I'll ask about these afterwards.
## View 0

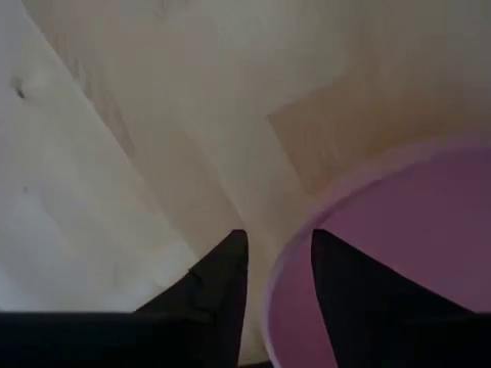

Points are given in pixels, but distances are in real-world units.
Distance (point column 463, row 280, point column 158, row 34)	196 millimeters
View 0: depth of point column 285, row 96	155 millimeters
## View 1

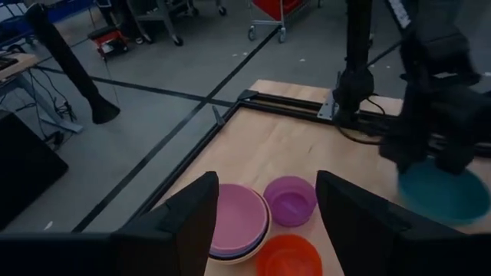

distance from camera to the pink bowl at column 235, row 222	471 millimeters
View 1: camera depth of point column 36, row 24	1832 millimeters
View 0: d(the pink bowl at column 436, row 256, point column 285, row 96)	111 millimeters
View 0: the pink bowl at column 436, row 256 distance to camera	165 millimeters
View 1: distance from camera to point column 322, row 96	846 millimeters
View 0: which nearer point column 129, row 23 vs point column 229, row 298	point column 229, row 298
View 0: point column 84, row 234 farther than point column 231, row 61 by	71 millimeters
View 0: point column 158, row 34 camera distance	156 millimeters
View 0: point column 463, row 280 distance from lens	169 millimeters
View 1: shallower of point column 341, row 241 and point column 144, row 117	point column 341, row 241
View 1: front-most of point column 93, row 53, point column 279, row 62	point column 279, row 62
